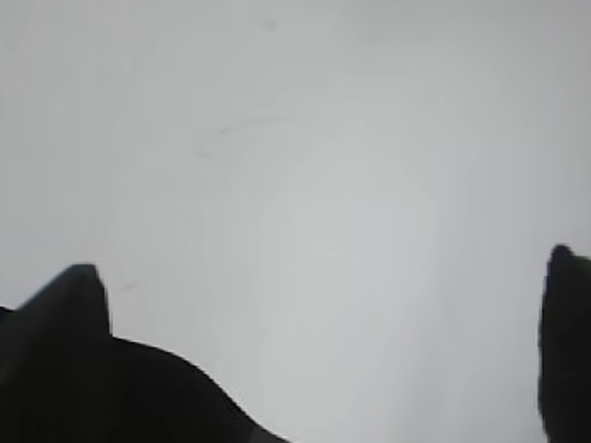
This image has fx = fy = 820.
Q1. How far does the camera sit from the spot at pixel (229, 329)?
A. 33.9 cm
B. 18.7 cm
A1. A.

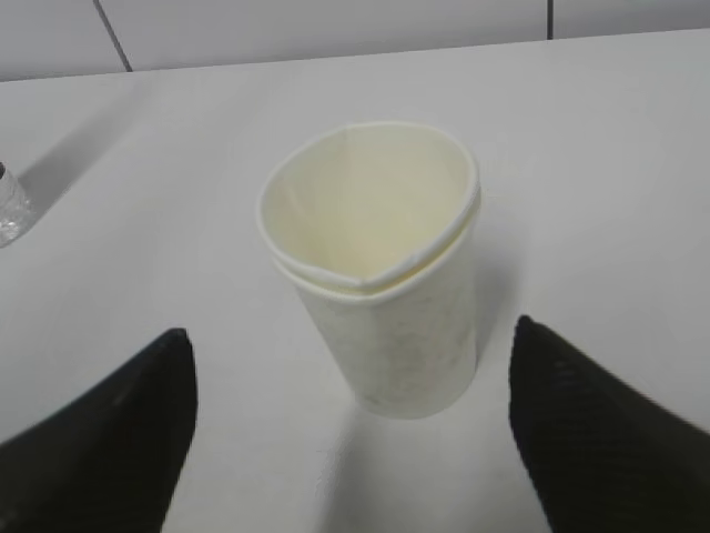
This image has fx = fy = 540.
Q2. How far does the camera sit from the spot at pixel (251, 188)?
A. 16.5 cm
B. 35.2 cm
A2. B.

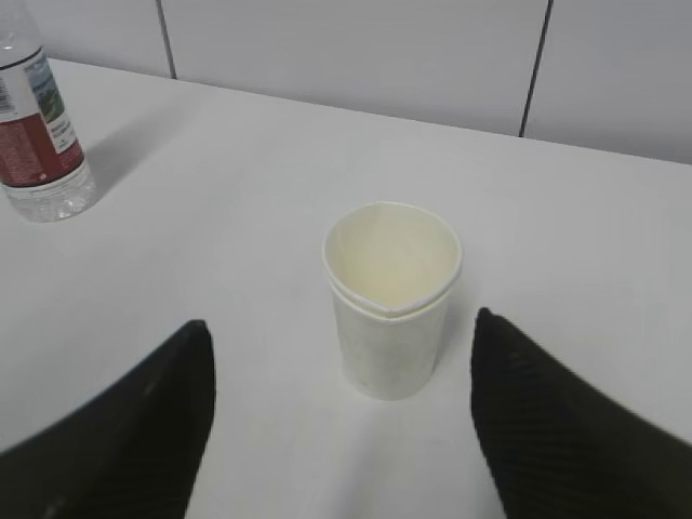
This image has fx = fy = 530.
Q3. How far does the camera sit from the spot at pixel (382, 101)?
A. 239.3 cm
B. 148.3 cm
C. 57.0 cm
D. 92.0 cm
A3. C.

